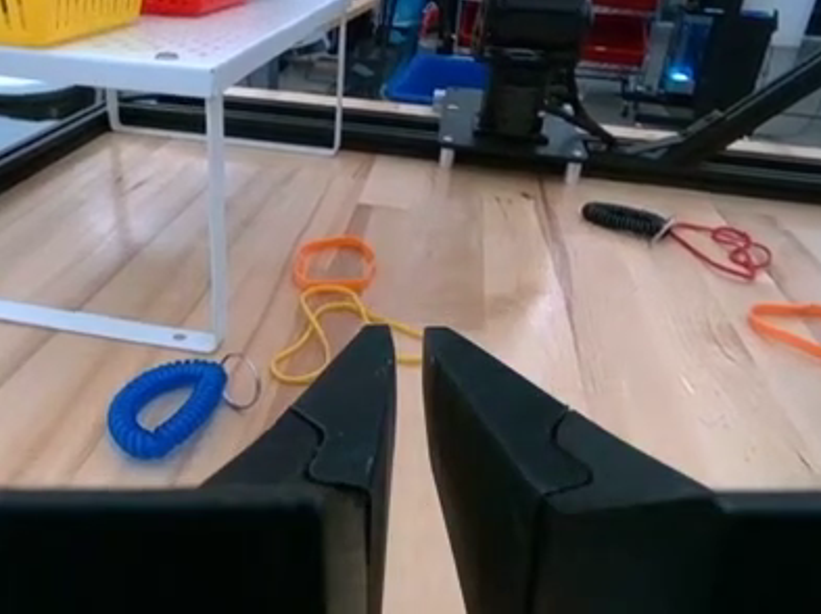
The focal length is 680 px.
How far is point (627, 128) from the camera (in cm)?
65.1
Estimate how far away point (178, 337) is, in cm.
33.2
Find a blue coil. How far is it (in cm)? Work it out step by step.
Pixel: (201, 374)
Edges: (115, 443), (218, 364)
Span in pixels = √((218 − 115)² + (443 − 364)²) = 130 px
Physical span ≈ 5.5 cm
Depth = focal length × physical span ÷ span in pixels = 680 × 5.5 ÷ 130 = 28.8 cm
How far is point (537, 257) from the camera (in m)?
0.44
